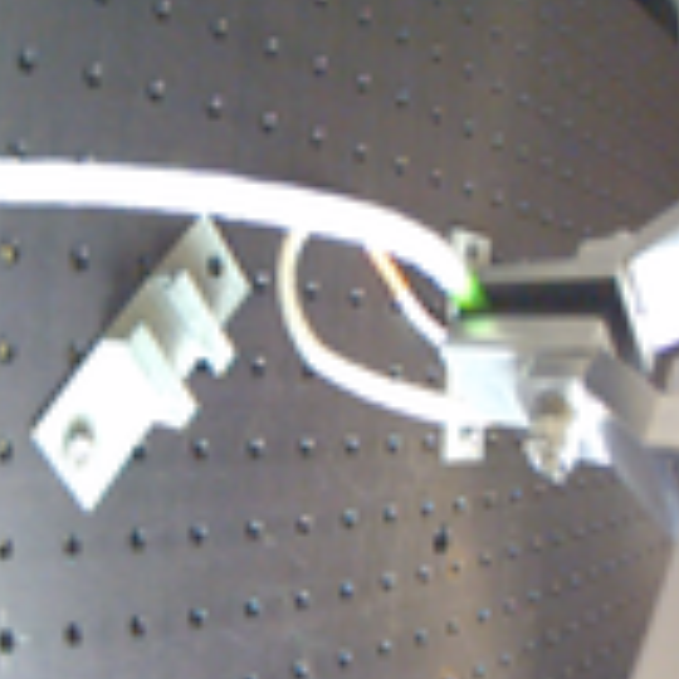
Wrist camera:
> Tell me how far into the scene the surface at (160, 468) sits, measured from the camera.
approx. 23.5 cm
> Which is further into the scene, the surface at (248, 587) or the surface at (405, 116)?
the surface at (405, 116)
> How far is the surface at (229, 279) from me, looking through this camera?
approx. 24.8 cm
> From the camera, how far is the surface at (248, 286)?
approx. 25.4 cm
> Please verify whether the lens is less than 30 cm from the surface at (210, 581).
yes
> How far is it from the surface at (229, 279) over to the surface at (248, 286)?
approx. 0.9 cm
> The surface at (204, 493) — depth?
approx. 24.6 cm
